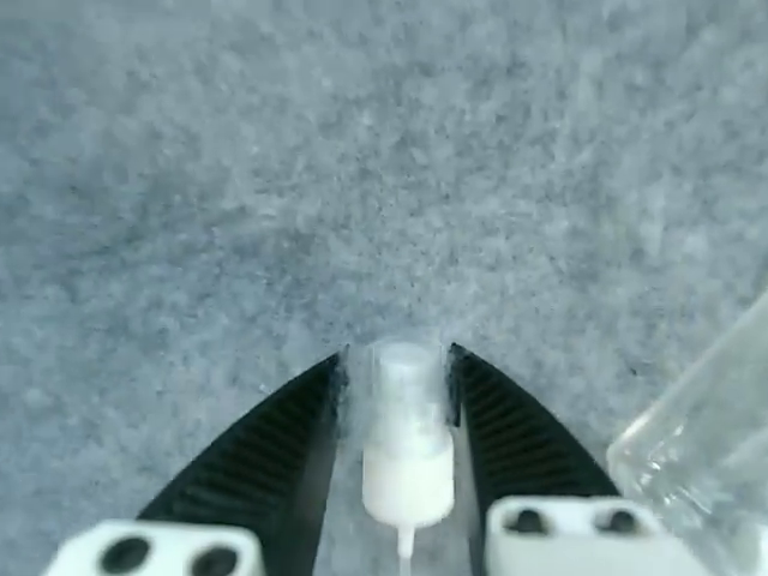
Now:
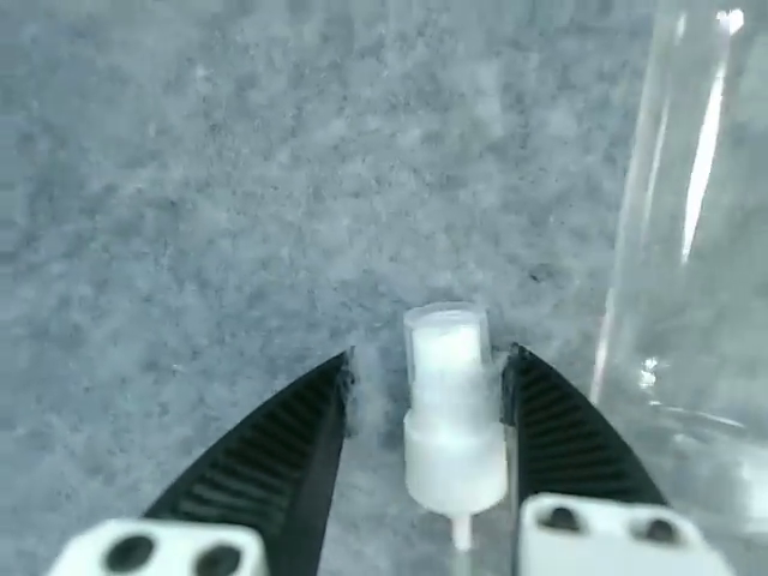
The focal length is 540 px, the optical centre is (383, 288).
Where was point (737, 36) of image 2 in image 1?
out of view
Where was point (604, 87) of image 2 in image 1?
[743, 223]
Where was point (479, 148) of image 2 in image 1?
[618, 250]
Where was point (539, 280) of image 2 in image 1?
[637, 373]
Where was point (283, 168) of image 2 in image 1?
[425, 228]
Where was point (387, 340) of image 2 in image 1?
hidden
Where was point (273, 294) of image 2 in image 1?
[381, 338]
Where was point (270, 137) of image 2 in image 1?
[420, 197]
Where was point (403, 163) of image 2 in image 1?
[543, 248]
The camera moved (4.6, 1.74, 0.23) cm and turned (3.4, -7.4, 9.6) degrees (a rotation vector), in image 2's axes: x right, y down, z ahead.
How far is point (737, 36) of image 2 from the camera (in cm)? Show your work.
In image 1: out of view, so can't triangulate
Depth ≈ 9.7 cm
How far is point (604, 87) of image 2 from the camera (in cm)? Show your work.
In image 1: (743, 223)
Lens distortion: small
Corrected for the turn = (743, 223) rotated by (-3.4, 7.4, -9.6) degrees = (834, 180)
Shift in x = 834 - 604 = 230 px
Pixels from centre = 834 - 383 = 451 px
Depth = (focal length × move right - pixels from centre × move ahead) / shift = (540 × 4.6 - 451 × 0.23) / 230 = (2484 - 103.73) / 230 = 2380.27 / 230 = 10.3 cm
